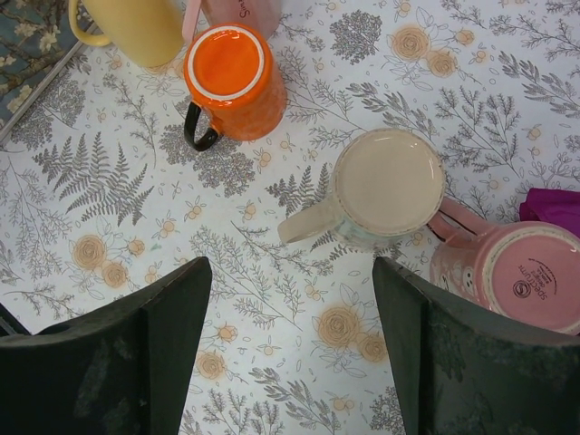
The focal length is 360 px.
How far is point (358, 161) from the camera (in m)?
0.240
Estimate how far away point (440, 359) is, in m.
0.083
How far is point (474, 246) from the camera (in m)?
0.266
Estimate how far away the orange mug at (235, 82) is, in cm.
34.1
